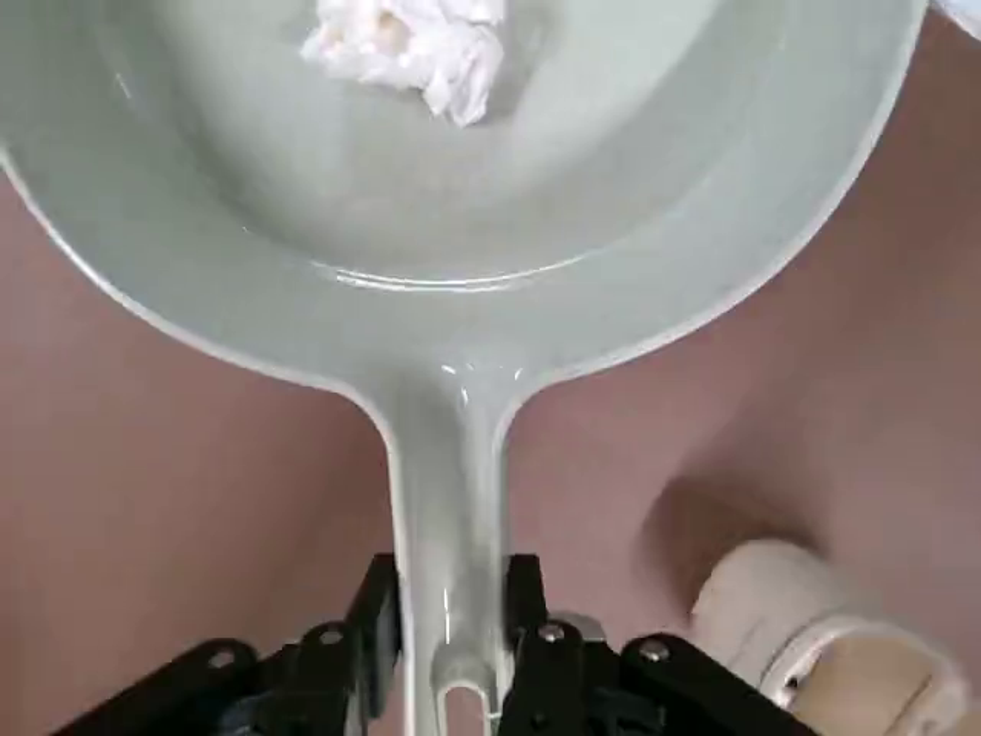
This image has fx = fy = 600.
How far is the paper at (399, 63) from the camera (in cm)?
18.3
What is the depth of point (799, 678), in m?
0.387
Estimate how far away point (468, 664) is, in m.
0.140
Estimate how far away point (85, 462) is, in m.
0.472
